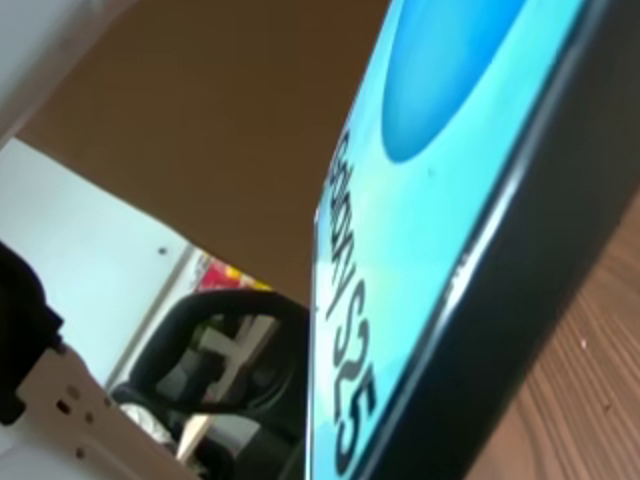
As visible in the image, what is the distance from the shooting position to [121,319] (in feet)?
8.57

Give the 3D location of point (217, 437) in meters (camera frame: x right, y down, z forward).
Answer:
(-0.406, 0.783, 2.619)

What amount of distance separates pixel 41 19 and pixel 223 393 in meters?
1.95

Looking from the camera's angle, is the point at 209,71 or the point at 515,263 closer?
the point at 515,263

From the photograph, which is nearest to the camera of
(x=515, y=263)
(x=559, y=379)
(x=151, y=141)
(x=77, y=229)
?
(x=515, y=263)

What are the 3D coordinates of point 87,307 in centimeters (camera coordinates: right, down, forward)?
(-90.6, 26.1, 259.0)

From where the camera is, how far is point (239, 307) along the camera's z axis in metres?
1.55

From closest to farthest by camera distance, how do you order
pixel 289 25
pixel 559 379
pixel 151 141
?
pixel 559 379 → pixel 289 25 → pixel 151 141

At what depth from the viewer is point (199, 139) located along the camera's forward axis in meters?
0.83

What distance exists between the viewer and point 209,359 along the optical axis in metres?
2.22

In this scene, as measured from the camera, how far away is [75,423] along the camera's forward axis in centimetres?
32.2

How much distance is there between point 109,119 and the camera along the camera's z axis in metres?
0.82

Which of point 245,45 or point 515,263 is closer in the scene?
point 515,263

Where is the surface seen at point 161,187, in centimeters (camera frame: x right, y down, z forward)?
(-20.5, -6.9, 85.4)

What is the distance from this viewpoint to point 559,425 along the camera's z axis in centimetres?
46.9

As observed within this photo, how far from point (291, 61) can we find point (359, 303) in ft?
2.50

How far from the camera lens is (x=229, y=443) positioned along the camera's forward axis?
262.9 cm

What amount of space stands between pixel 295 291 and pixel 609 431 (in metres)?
0.54

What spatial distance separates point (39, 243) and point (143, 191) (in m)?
1.87

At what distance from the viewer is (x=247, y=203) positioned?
0.86 meters

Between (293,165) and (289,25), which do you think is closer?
(289,25)

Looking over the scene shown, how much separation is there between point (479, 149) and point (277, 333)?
6.164ft

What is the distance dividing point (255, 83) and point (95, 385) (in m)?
0.53
